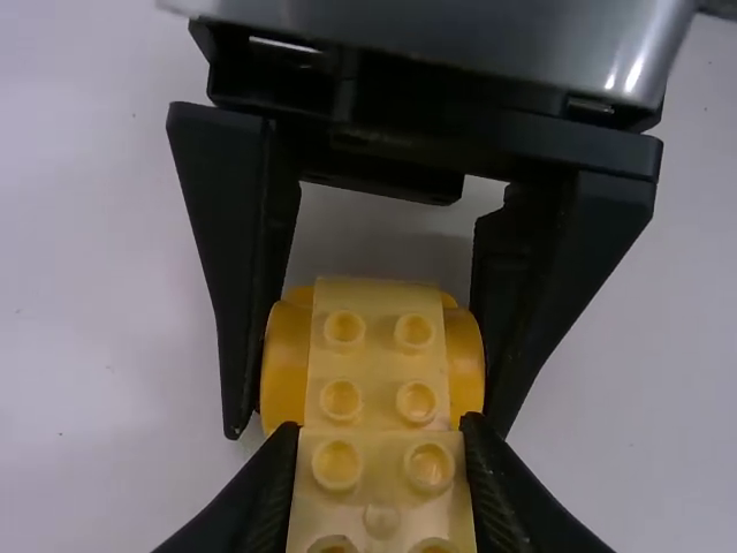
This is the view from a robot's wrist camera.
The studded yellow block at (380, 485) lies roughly 0.013 m from the fingertips.
